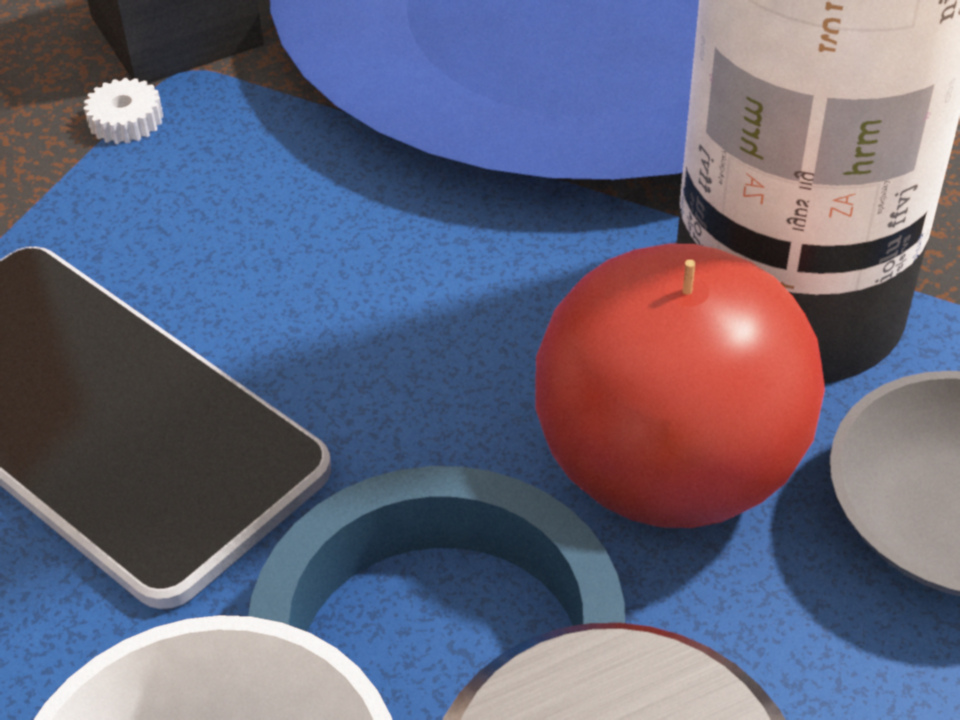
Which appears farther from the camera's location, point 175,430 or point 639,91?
point 639,91

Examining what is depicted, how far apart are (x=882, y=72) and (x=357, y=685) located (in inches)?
8.34

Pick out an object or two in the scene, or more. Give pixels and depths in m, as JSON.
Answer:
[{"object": "gear", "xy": [123, 111], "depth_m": 0.577}]

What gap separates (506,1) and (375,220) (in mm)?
131

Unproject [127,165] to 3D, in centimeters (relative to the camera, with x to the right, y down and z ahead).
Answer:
(-12.6, -7.0, 57.0)

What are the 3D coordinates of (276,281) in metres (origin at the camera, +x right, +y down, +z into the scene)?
(-0.068, -0.026, 0.528)

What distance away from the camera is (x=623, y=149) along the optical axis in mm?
549

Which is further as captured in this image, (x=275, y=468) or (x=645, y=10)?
(x=645, y=10)

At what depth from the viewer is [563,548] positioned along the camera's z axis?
423 millimetres

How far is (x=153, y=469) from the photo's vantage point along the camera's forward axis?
464 millimetres

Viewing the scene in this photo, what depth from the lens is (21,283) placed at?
518mm

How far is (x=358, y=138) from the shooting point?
0.578 metres

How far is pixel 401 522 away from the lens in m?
0.442

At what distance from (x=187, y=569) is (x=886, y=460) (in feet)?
0.665

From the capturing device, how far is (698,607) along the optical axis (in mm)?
438

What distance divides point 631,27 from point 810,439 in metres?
0.238

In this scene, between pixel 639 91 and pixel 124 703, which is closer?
pixel 124 703

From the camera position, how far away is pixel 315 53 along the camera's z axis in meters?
0.584
